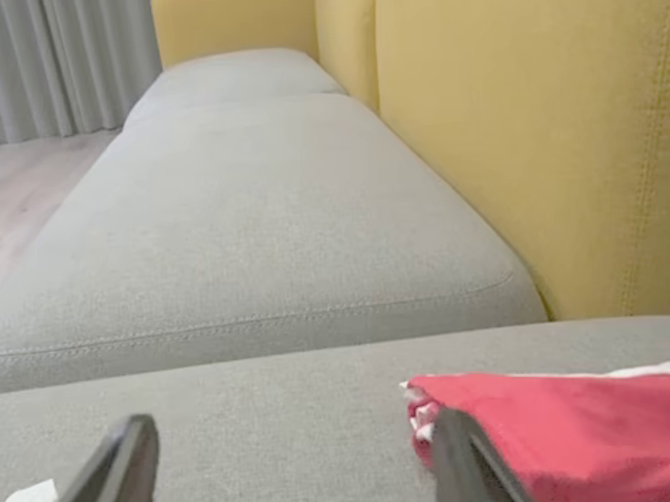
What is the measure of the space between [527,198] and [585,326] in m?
0.242

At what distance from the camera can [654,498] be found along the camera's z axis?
0.217 meters

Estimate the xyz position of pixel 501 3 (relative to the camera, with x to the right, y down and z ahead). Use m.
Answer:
(0.171, -0.252, 0.772)

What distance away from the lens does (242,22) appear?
275.6 centimetres

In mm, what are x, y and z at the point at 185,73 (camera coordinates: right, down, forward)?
(-466, -539, 2192)

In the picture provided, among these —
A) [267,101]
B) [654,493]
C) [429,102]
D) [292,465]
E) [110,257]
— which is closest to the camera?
[654,493]

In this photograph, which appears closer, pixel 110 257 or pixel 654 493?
pixel 654 493

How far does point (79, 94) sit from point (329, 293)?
3.422m

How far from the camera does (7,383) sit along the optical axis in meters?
0.564

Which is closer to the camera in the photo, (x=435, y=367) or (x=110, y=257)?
(x=435, y=367)

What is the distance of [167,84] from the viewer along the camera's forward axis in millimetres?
2136

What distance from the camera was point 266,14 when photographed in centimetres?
273.7

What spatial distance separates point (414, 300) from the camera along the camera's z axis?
0.601m

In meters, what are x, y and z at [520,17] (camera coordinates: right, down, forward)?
(0.178, -0.221, 0.717)

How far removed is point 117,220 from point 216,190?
0.412 feet

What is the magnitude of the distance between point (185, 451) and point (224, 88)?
60.80 inches

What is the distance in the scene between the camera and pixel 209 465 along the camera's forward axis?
0.319 metres

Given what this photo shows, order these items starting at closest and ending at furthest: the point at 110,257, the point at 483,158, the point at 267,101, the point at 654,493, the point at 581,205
1. the point at 654,493
2. the point at 581,205
3. the point at 110,257
4. the point at 483,158
5. the point at 267,101

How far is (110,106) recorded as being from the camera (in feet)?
12.032

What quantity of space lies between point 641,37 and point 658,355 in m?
0.238

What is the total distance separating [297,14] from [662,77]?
235.6cm

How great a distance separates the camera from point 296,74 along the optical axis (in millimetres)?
1912

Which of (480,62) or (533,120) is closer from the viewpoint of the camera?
(533,120)
